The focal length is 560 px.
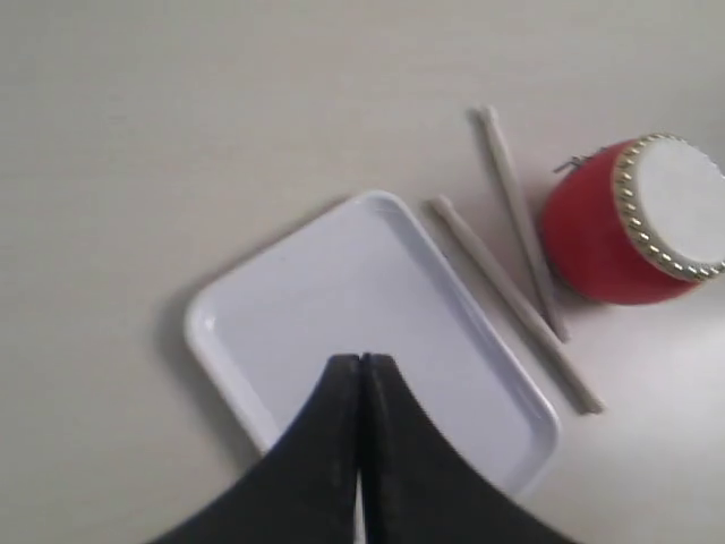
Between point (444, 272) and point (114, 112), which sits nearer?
point (114, 112)

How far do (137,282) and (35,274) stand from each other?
0.059 metres

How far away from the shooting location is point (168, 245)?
38.5 cm

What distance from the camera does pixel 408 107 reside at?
1.628 ft

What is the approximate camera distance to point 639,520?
447 mm

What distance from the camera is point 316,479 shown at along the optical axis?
72 mm

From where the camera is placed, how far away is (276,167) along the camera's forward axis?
0.433 meters

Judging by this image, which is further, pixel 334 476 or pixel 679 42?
pixel 679 42

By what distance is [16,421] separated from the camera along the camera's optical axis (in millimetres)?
324

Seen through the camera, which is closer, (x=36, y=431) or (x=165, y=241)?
(x=36, y=431)

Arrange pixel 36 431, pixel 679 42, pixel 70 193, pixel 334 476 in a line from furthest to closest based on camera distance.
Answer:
pixel 679 42 → pixel 70 193 → pixel 36 431 → pixel 334 476

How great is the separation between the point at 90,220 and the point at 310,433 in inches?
13.35

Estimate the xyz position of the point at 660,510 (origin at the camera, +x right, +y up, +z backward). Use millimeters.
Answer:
(244, -214, -457)

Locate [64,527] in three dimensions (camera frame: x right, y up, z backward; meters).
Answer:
(-0.166, -0.157, -0.316)

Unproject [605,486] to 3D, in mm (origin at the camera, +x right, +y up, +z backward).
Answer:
(194, -190, -445)

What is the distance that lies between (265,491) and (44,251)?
0.346 meters

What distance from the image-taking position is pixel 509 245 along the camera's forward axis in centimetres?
48.6

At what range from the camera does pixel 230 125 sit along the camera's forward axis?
431 mm

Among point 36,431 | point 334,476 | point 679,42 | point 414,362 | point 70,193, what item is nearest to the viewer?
point 334,476

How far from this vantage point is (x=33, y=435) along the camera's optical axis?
324 millimetres

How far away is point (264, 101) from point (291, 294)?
15.9 cm

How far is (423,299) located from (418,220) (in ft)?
0.223

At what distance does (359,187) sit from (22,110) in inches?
9.57
